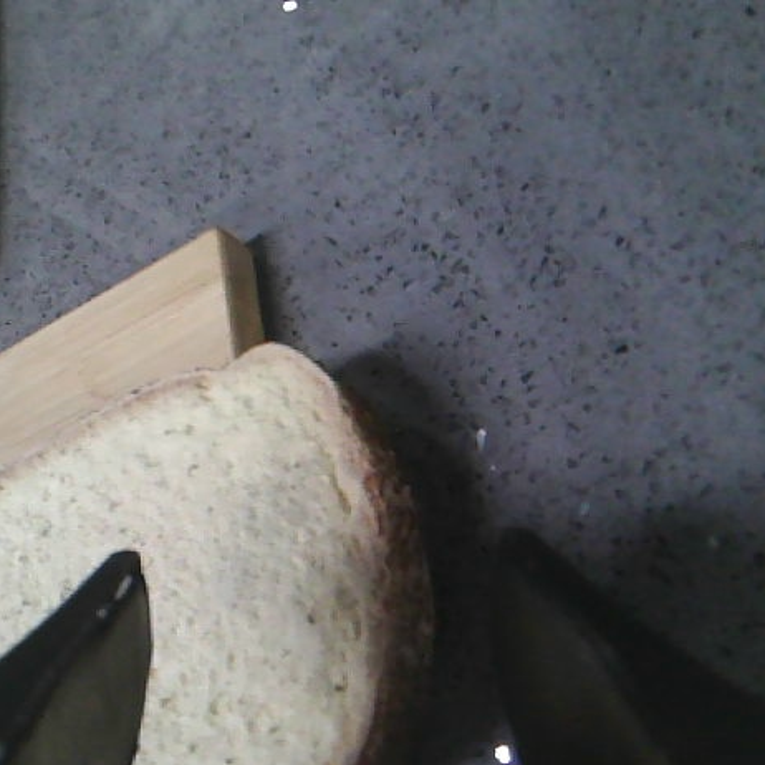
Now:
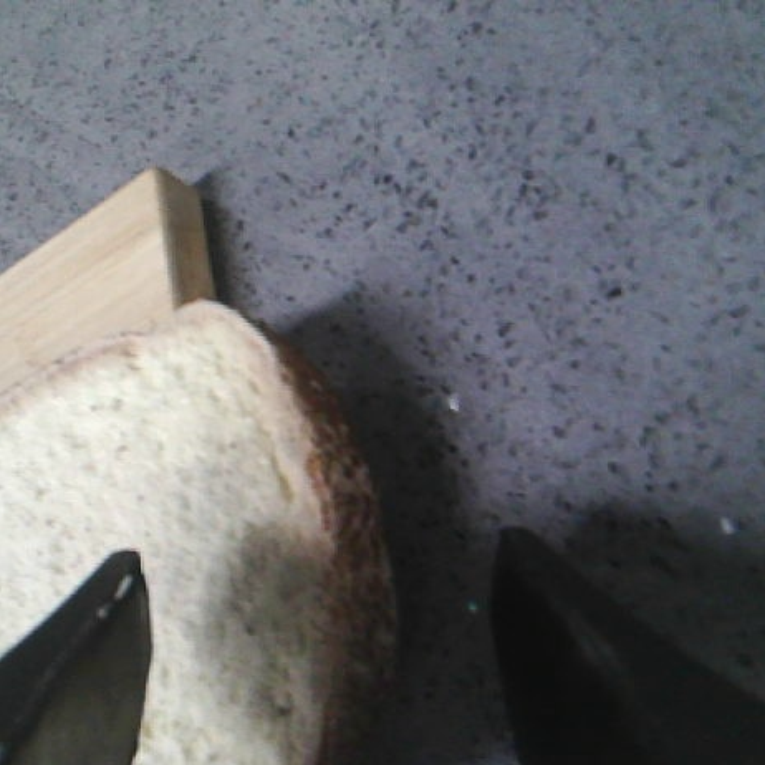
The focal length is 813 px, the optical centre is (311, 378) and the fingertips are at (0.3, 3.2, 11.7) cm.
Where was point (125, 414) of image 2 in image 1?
[196, 438]
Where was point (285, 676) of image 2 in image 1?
[342, 658]
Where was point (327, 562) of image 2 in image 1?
[381, 562]
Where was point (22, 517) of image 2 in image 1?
[96, 526]
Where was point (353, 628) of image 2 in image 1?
[402, 617]
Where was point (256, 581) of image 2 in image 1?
[317, 578]
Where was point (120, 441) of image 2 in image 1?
[191, 460]
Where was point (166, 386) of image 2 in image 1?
[235, 414]
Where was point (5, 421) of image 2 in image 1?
[81, 443]
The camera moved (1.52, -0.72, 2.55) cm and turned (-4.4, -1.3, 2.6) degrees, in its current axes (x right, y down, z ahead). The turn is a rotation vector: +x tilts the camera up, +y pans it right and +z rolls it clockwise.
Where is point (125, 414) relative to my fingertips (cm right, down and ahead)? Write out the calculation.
Same point in image 1: (196, 438)
Lens distortion: small
Without the rotation = (196, 438) rotated by (4.4, 1.3, -2.6) degrees = (216, 380)
Parallax in x = 216 - 125 = 91 px
Pixels from centre = 216 - 311 = -95 px
Depth = (focal length * move right - pixels from centre * move ahead) / parallax = (813 * 1.52 - (-95) * 2.55) / 91 = (1235.76 - (-242.25)) / 91 = 1478.01 / 91 = 16.2 cm
Right of the camera = (x - centre x) * depth / focal length = (125 - 311) * 16.2 / 813 = -3.7 cm
Down from the camera = (y - centre y) * depth / focal length = (414 - 378) * 16.2 / 813 = 0.7 cm
Offset = (right, down, depth) - fingertips = (-3.7, 0.7, 16.2) - (0.3, 3.2, 11.7) = (-4.0, -2.5, 4.5) cm
Would the fingertips close on that exact spot? no
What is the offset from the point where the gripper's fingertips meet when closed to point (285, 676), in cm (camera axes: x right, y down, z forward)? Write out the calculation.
Same point in image 1: (342, 658)
Lens distortion: small
Without the rotation = (342, 658) rotated by (4.4, 1.3, -2.6) degrees = (371, 588)
Parallax in y = 588 - 676 = -88 px
Pixels from centre = 588 - 378 = 210 px
Depth = (focal length * move down - pixels from centre * move ahead) / parallax = (813 * (-0.72) - 210 * 2.55) / (-88) = (-585.36 - 535.5) / (-88) = -1120.86 / (-88) = 12.7 cm
Right of the camera = (x - centre x) * depth / focal length = (285 - 311) * 12.7 / 813 = -0.4 cm
Down from the camera = (y - centre y) * depth / focal length = (676 - 378) * 12.7 / 813 = 4.7 cm
Offset = (right, down, depth) - fingertips = (-0.4, 4.7, 12.7) - (0.3, 3.2, 11.7) = (-0.7, 1.5, 1.0) cm
Would the fingertips close on that exact spot? maybe
